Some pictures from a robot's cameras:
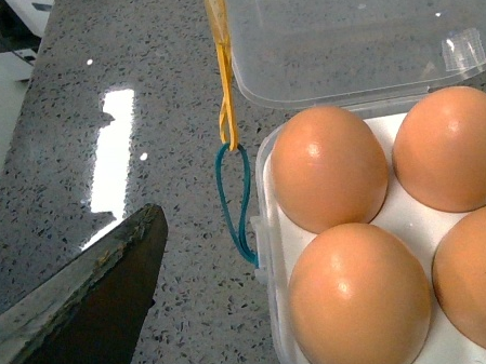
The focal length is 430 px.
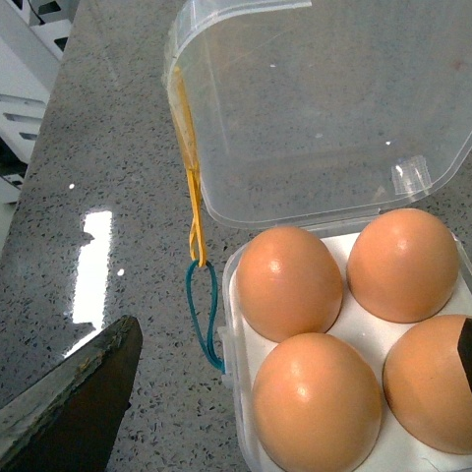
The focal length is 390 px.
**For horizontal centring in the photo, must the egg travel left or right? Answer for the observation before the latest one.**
left

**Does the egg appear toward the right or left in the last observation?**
right

